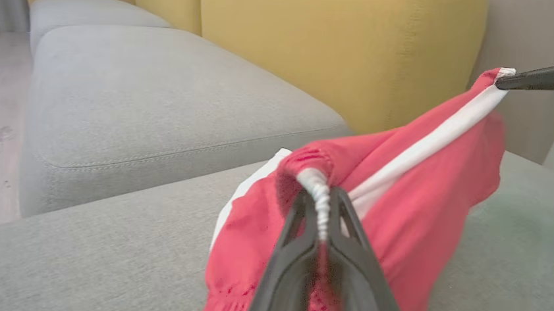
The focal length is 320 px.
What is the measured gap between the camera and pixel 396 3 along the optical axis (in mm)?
626

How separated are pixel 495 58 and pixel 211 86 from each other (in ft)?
2.240

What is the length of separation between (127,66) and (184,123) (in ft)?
1.006

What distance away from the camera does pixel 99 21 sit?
4.641 ft

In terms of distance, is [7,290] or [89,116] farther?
[89,116]

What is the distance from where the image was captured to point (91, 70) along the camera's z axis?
726mm

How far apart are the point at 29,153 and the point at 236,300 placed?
0.470 m

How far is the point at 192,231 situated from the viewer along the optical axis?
0.273 metres

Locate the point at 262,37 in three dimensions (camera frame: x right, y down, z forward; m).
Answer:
(-0.042, -0.372, 1.051)

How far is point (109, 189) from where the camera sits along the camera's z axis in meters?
0.460

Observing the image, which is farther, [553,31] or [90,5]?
[90,5]

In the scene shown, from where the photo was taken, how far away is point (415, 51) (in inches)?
24.97

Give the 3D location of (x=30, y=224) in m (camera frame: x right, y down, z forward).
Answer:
(-0.202, 0.058, 0.286)

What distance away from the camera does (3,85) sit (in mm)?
1663

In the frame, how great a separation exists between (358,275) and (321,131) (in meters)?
0.565

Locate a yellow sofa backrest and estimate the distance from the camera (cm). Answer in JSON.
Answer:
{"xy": [348, 25], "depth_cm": 73.2}

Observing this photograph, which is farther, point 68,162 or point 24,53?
point 24,53

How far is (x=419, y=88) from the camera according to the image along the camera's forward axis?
679 millimetres
